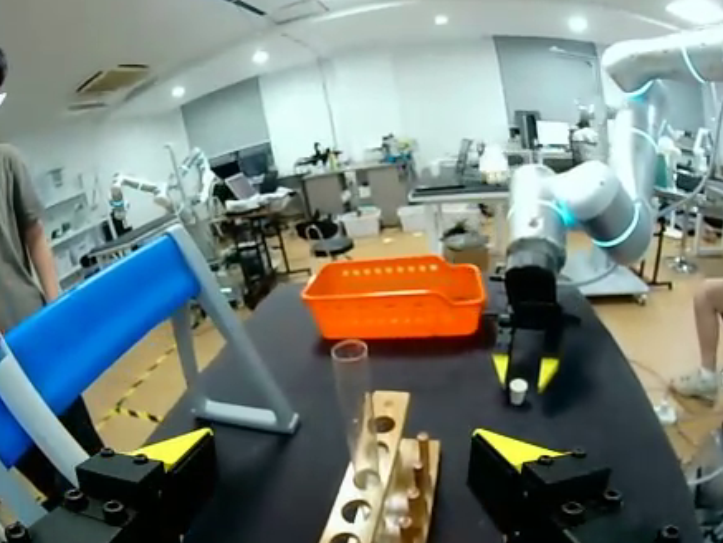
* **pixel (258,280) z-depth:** 2823 millimeters
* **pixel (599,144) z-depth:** 1848 millimeters
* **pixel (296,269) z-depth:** 3233 millimeters
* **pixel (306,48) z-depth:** 4112 millimeters
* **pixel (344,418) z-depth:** 197 millimeters
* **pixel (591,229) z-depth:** 456 millimeters
